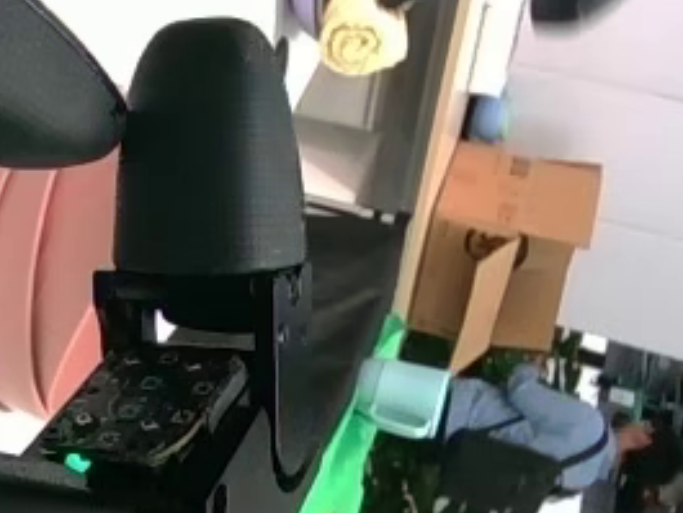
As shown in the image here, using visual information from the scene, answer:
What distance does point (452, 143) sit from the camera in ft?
6.624

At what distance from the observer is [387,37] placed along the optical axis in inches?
29.75

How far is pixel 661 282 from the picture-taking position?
95.61 inches

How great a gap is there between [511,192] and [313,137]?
0.425 meters

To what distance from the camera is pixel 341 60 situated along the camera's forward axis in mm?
773

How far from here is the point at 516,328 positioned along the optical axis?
2.243 meters

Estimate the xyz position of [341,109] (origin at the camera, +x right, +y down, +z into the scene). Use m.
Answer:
(-0.006, -0.267, 1.889)

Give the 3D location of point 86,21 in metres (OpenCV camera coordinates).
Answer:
(-0.118, -0.109, 0.463)

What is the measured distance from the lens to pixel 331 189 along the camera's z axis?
1.956 metres

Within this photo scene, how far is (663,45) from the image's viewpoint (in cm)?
205.8

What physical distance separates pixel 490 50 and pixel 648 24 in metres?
0.319

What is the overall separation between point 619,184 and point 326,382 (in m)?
1.362

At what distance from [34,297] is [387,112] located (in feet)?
5.173

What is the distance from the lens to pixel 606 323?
8.271ft

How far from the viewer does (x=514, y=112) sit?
7.132ft

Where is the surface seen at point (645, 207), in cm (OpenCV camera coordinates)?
(63.6, -10.3, 229.8)
